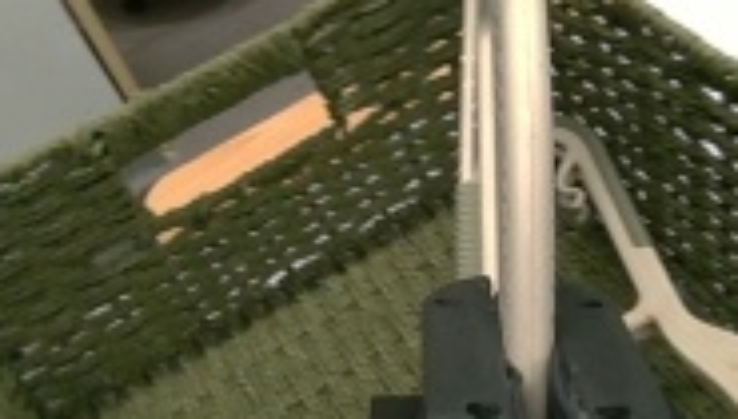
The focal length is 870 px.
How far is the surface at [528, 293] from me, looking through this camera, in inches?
3.6
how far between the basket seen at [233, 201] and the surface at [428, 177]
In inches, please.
3.7
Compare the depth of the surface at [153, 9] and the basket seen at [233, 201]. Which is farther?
surface at [153, 9]
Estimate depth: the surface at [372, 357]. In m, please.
0.351
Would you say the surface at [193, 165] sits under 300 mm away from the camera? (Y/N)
N.
